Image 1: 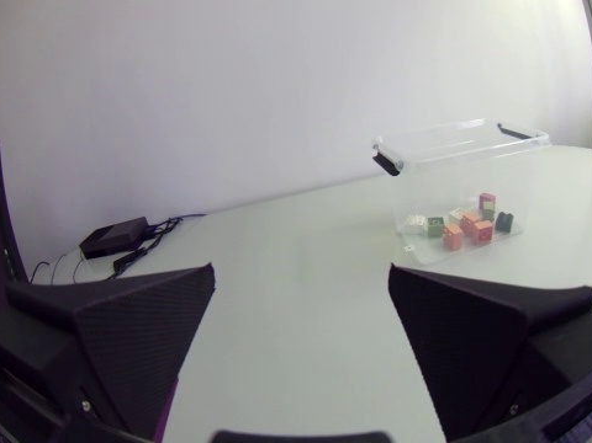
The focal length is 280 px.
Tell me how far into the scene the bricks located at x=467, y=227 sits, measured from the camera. The depth is 38.1 centimeters.
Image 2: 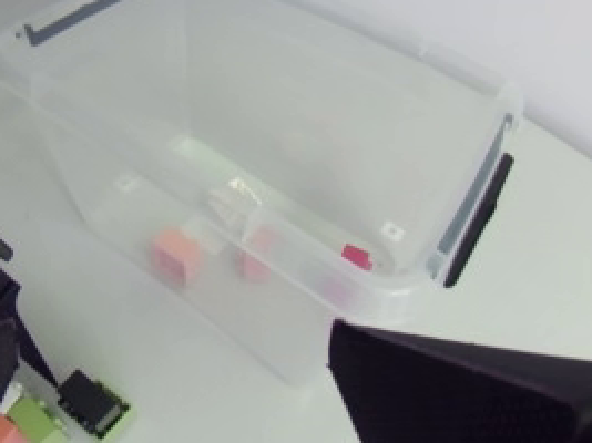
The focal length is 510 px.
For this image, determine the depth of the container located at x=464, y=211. I'd estimate 21.3 centimeters.
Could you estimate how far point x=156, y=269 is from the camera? Depth: 34.9 centimeters.
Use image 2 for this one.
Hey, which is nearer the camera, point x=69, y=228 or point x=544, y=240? Point x=69, y=228 is the nearer one.
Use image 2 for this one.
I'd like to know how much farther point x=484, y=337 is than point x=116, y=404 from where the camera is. My estimate is 11.5 centimeters.
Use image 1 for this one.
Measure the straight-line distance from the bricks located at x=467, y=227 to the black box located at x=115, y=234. Around 87.4 centimeters.
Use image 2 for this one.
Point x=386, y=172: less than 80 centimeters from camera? Yep
